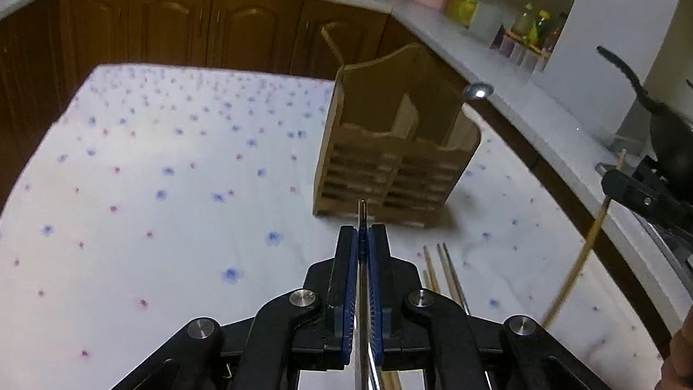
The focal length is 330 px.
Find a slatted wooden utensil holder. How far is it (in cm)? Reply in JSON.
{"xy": [399, 143], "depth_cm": 30.0}
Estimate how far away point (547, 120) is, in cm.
67.8
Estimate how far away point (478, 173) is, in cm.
50.2
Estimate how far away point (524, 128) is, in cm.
62.4
